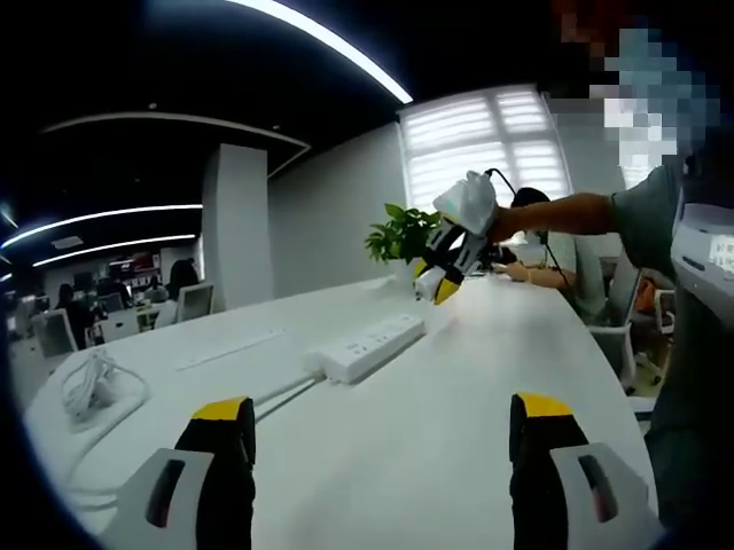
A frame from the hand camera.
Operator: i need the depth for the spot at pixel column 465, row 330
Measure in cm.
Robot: ~40 centimeters
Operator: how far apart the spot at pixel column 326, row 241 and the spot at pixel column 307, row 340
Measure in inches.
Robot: ~112 inches
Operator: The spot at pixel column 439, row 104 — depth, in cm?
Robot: ~209 centimeters
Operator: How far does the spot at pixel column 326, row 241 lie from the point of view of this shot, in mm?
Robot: ~3123 millimeters
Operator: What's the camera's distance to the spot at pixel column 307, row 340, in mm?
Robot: ~433 millimeters
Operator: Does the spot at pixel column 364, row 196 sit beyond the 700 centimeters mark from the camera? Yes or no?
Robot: no
